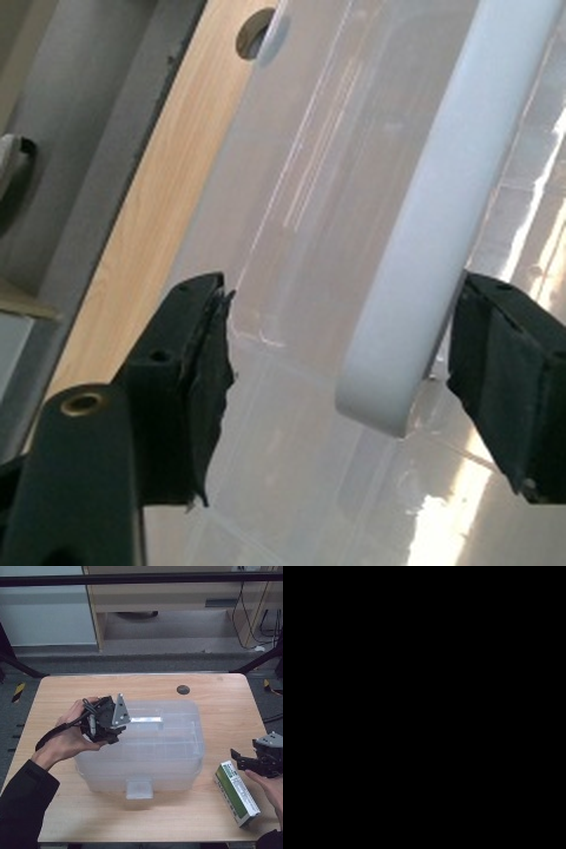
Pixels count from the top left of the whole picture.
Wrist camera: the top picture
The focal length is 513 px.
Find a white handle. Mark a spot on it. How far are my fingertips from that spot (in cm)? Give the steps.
Where the fingertips would meet: pixel (335, 311), depth ≈ 11.2 cm
White handle: pixel (430, 225), depth ≈ 8.0 cm
Forward = object depth - fingertip depth = 8.0 - 11.2 = -3.2 cm
Right of the fingertips ≈ 1.2 cm
Down from the fingertips ≈ -1.5 cm
Straight-line distance = sqrt(forward^2 + right^2 + down^2) = sqrt((-3.2)^2 + 1.2^2 + (-1.5)^2) = 3.7 cm
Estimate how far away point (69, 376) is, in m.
0.464
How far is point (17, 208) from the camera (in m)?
1.737
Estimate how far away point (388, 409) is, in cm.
8.0
